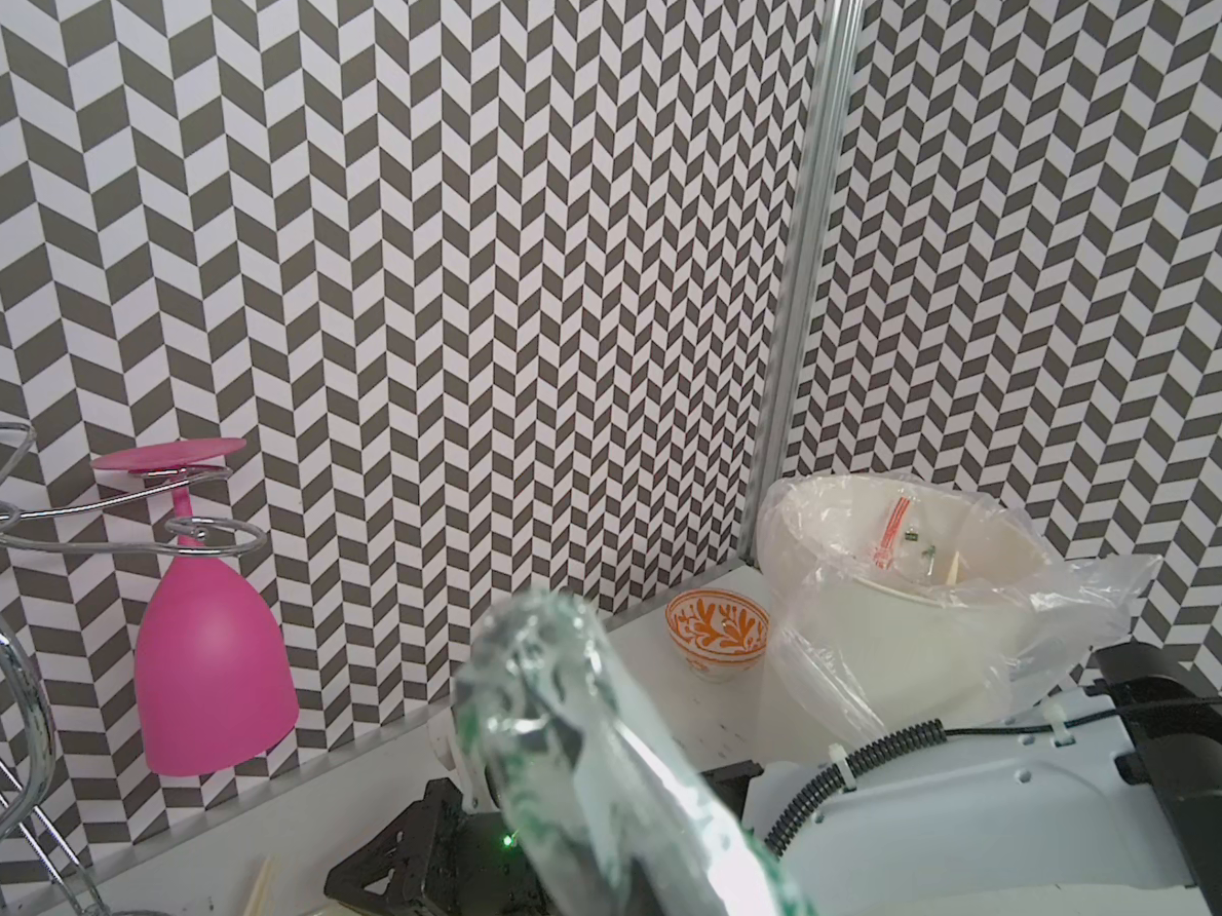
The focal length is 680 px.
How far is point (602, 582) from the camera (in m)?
0.769
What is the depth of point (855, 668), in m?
0.452
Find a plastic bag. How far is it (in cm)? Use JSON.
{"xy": [938, 615], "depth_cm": 41.8}
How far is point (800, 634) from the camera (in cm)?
47.0
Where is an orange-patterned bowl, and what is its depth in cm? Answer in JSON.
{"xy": [719, 623], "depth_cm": 72.5}
